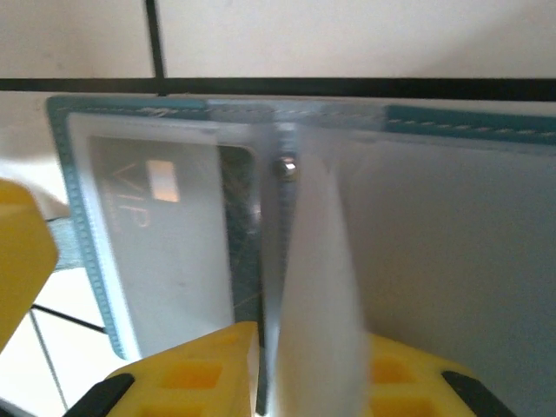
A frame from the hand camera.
Of the two, the surface at <408, 161> and the surface at <34, 390>, the one nearest the camera is the surface at <408, 161>.
The Euclidean distance from the surface at <530, 126> to the upright whitish leaf at <317, 261> measures 4.9cm.
Along the camera's viewing axis, the upright whitish leaf at <317, 261> is 8.0cm out.
The distance between the camera and the surface at <515, 336> comes out to 7.5cm.
